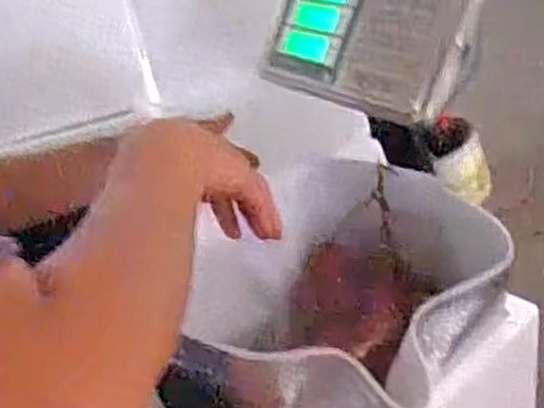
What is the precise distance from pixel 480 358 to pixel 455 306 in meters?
0.124

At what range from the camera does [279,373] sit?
0.608 m

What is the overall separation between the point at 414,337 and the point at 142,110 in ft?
2.208

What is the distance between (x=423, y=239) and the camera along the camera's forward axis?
838mm

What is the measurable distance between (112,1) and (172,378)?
0.679m

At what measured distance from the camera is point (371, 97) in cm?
71.4

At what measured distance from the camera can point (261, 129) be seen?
121.2 centimetres

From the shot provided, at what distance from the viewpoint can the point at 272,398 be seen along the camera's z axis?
606mm

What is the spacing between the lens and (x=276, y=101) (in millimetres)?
1197

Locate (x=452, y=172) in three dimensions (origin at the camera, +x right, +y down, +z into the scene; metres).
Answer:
(0.204, -0.036, 0.839)

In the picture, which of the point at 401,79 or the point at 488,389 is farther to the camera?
the point at 488,389

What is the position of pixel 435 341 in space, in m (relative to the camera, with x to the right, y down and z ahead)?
(0.152, 0.127, 0.686)

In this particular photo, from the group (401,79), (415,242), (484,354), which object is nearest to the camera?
(401,79)

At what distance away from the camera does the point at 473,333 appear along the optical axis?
0.726m

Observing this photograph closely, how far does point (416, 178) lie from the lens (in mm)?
825

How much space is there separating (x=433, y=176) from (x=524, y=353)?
0.714ft

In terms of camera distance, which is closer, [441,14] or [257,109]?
[441,14]

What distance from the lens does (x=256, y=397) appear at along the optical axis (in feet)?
1.980

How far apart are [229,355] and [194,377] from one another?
32 millimetres

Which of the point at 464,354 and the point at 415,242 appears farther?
the point at 415,242

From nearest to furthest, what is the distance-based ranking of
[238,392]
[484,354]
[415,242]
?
1. [238,392]
2. [484,354]
3. [415,242]

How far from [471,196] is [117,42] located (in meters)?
0.566

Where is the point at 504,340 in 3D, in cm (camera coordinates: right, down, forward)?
(24.3, 14.3, 77.0)
